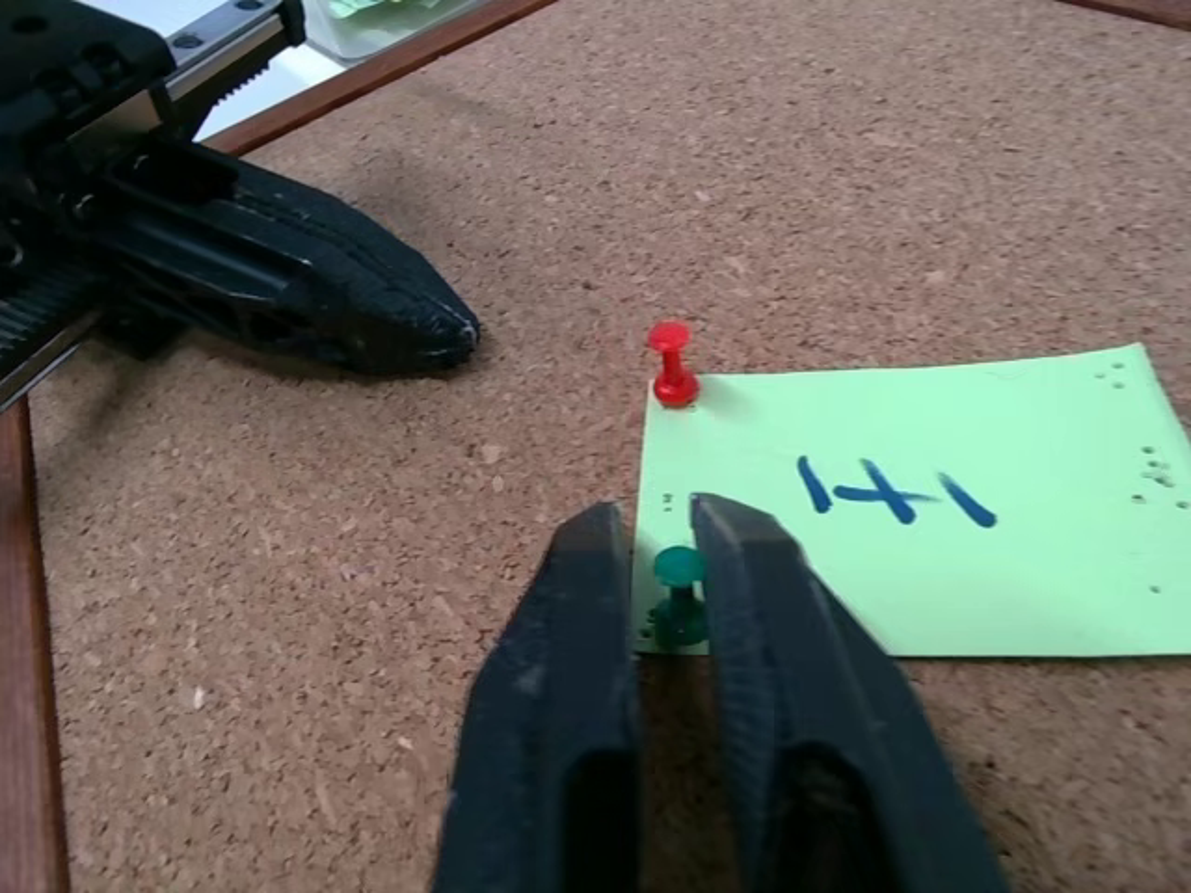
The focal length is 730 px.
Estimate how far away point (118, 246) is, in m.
0.14
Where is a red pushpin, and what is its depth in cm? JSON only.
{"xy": [670, 363], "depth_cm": 12.1}
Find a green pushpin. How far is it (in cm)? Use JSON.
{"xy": [680, 583], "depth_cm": 9.4}
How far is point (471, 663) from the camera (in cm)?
10.5
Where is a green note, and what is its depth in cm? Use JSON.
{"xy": [950, 523], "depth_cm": 10.3}
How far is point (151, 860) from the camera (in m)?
0.10
